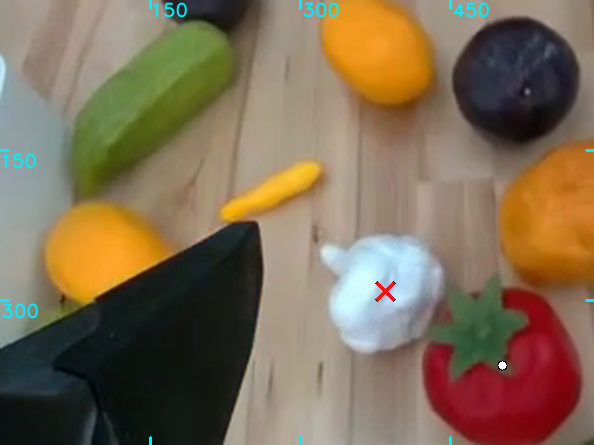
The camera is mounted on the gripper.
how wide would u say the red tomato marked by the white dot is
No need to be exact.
6 cm
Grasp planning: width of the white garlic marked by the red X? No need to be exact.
6 cm
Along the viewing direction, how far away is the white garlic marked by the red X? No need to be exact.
29 cm
